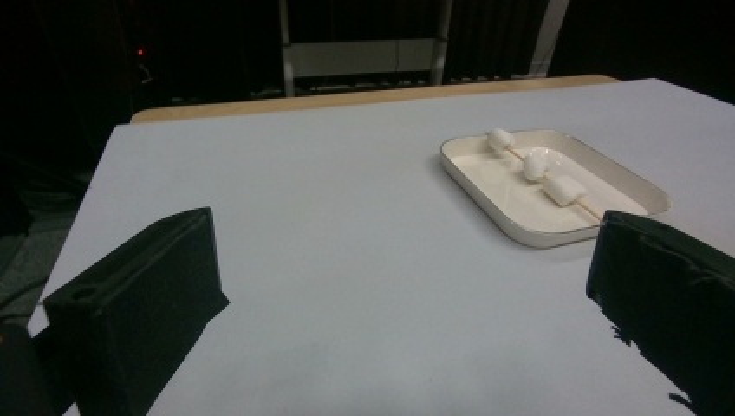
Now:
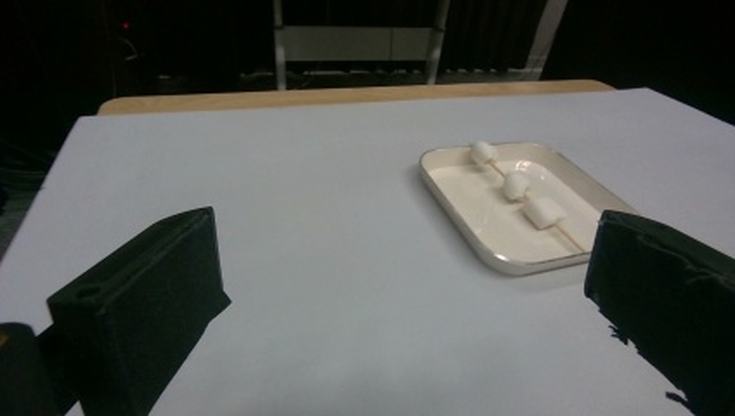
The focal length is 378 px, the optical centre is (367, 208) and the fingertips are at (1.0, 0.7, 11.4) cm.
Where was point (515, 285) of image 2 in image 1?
[542, 257]
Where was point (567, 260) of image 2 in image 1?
[590, 231]
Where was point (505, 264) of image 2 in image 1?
[532, 236]
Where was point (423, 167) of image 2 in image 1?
[444, 154]
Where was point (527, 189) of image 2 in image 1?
[547, 170]
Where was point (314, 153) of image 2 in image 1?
[337, 148]
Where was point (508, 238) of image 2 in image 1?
[533, 215]
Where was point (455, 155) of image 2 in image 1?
[473, 144]
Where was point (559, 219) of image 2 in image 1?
[579, 195]
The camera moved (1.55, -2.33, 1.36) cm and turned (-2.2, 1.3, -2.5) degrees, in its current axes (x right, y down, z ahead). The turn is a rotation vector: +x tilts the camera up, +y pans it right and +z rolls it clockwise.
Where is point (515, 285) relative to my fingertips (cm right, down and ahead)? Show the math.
Match in image 1: (542, 257)
Lens distortion: small
With the camera's turn undone = (542, 257) rotated by (2.2, -1.3, 2.5) degrees = (529, 249)
Disparity in y = 249 - 285 = -36 px
Pixels from centre = 249 - 208 = 41 px
Depth = (focal length · move down - pixels from centre · move ahead) / disparity = (378 · (-2.33) - 41 · 1.36) / (-36) = (-880.74 - 55.76) / (-36) = -936.5 / (-36) = 26.0 cm
Right of the camera = (x - centre x) · depth / focal length = (515 - 367) · 26.0 / 378 = 10.2 cm
Down from the camera = (y - centre y) · depth / focal length = (285 - 208) · 26.0 / 378 = 5.3 cm
Offset = (right, down, depth) - fingertips = (10.2, 5.3, 26.0) - (1.0, 0.7, 11.4) = (9.2, 4.6, 14.6) cm
Would closing now pinch that exact spot? no
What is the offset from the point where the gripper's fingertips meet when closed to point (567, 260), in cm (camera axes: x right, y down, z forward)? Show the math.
Match in image 1: (590, 231)
Lens distortion: small
With the camera's turn undone = (590, 231) rotated by (2.2, -1.3, 2.5) degrees = (577, 226)
Disparity in y = 226 - 260 = -34 px
Pixels from centre = 226 - 208 = 18 px
Depth = (focal length · move down - pixels from centre · move ahead) / disparity = (378 · (-2.33) - 18 · 1.36) / (-34) = (-880.74 - 24.48) / (-34) = -905.22 / (-34) = 26.6 cm
Right of the camera = (x - centre x) · depth / focal length = (567 - 367) · 26.6 / 378 = 14.1 cm
Down from the camera = (y - centre y) · depth / focal length = (260 - 208) · 26.6 / 378 = 3.7 cm
Offset = (right, down, depth) - fingertips = (14.1, 3.7, 26.6) - (1.0, 0.7, 11.4) = (13.1, 3.0, 15.2) cm
Would closing now pinch that exact spot? no
